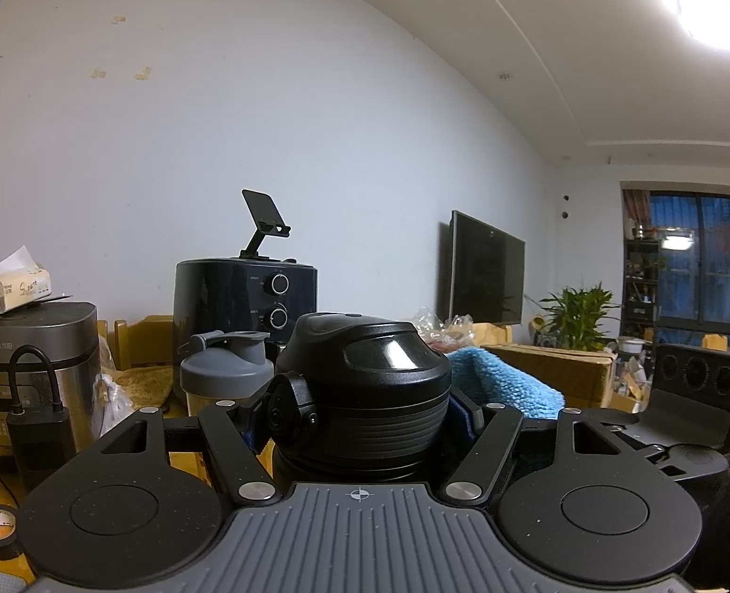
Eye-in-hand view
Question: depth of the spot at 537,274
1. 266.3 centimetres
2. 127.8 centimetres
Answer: 1.

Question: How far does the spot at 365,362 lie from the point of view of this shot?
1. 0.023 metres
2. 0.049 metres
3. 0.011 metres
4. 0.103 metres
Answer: 4.

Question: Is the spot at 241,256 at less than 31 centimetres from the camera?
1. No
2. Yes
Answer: 1.

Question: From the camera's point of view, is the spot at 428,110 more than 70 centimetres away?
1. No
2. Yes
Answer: 2.

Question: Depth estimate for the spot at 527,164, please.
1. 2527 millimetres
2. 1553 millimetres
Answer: 1.

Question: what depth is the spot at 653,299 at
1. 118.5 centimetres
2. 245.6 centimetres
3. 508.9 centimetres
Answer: 2.

